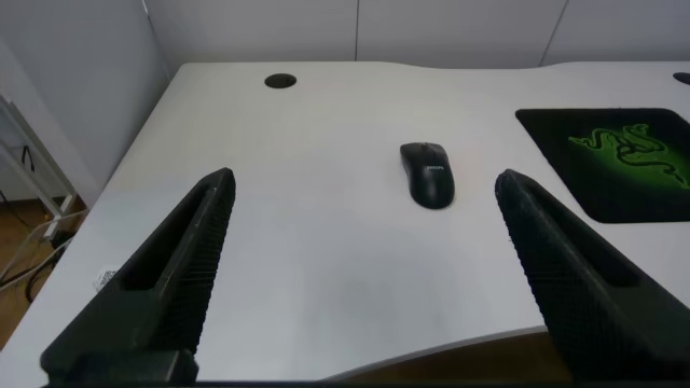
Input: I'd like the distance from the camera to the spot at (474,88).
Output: 63.4 centimeters.
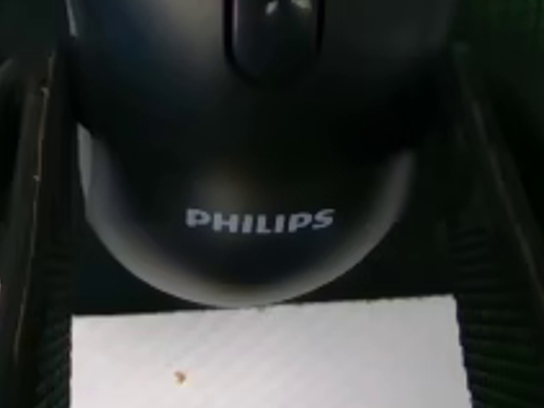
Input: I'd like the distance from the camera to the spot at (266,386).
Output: 19.7 centimeters.
